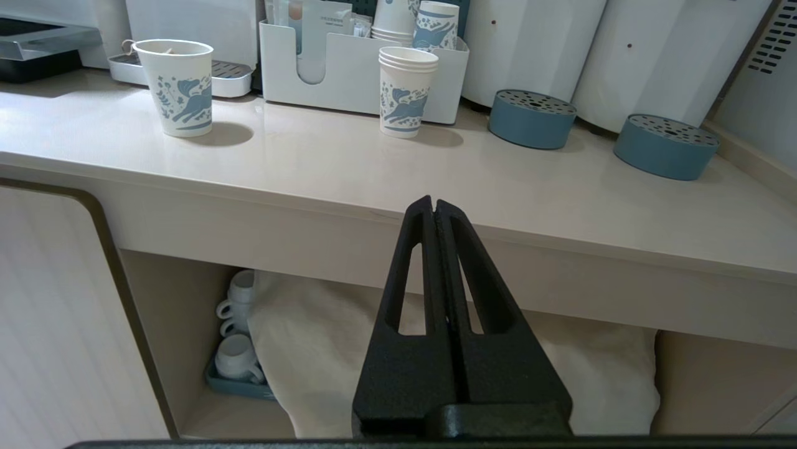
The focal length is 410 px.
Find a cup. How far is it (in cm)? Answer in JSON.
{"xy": [175, 60], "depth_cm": 39.9}
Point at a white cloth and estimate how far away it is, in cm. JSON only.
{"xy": [311, 320], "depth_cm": 67.4}
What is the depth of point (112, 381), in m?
0.56
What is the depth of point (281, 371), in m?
0.67
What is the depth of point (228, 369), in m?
0.71
